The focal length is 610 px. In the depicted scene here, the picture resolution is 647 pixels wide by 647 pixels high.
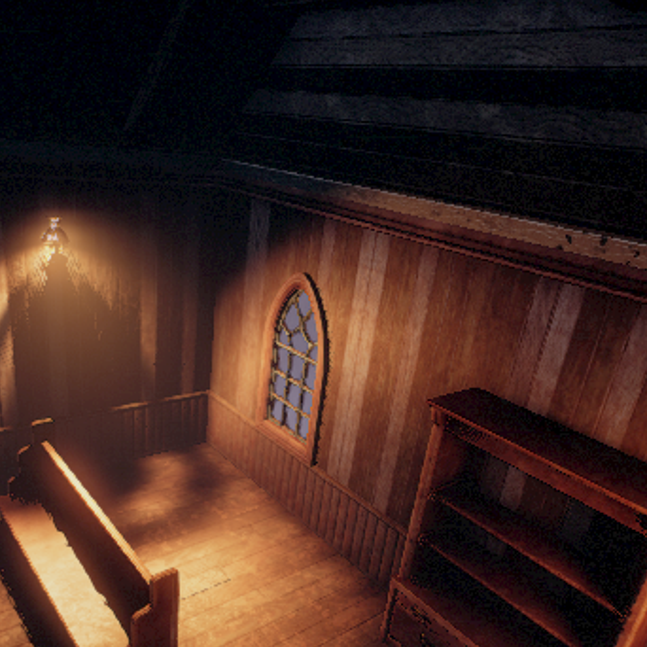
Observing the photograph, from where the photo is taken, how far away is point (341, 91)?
6.48 meters

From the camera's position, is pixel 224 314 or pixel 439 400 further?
pixel 224 314

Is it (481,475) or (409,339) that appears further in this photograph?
(409,339)

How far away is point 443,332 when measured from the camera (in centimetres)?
565

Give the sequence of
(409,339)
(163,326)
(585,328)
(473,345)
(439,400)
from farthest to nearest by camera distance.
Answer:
1. (163,326)
2. (409,339)
3. (473,345)
4. (439,400)
5. (585,328)

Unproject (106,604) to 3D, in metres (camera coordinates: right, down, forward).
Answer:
(-1.94, 2.51, 5.04)

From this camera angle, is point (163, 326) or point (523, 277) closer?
point (523, 277)

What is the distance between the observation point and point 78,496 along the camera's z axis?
569cm

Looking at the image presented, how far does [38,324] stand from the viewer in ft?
23.4

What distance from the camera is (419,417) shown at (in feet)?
19.5

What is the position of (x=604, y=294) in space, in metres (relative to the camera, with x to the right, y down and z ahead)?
(2.02, -0.18, 4.53)

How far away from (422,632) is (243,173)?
5562 mm

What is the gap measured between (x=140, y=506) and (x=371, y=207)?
4.59 metres

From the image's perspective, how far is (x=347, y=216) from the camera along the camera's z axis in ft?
20.9

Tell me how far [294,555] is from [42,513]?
2.84m

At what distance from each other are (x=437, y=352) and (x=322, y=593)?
9.59ft

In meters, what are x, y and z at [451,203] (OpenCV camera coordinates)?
(1.08, -0.98, 5.40)

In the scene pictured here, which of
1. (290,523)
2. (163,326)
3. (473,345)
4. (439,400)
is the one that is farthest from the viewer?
(163,326)

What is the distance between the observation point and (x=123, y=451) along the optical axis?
8.29m

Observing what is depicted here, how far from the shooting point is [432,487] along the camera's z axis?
5.29 meters

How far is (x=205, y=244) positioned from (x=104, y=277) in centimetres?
144

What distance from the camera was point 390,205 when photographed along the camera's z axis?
5908mm

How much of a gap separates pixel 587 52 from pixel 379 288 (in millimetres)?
2560
